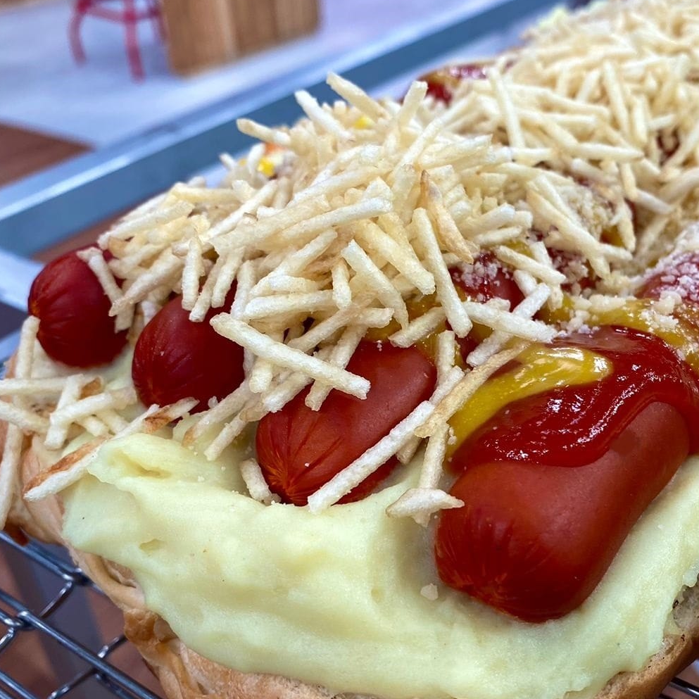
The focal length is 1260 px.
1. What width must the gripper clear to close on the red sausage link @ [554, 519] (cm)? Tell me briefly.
The physical width of the red sausage link @ [554, 519] comes out to 2 cm.
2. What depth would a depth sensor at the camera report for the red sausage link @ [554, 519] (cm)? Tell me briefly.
Along the camera's viewing axis, the red sausage link @ [554, 519] is 19 cm out.
